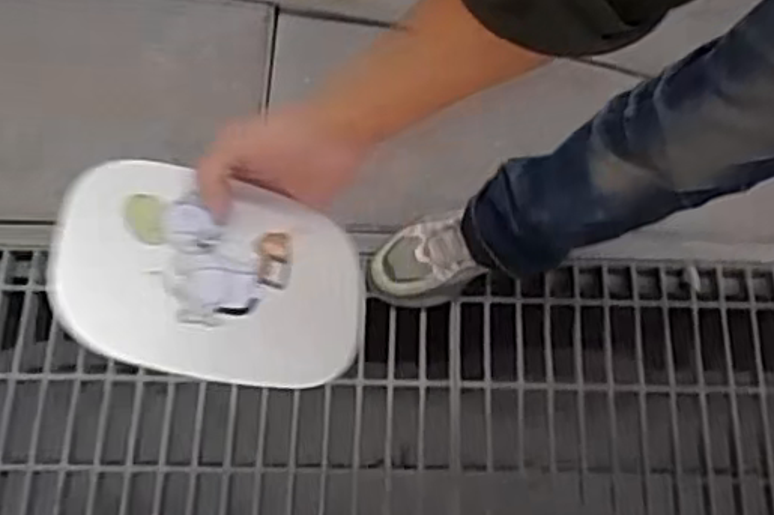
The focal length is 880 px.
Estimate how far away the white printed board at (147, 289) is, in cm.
54.5
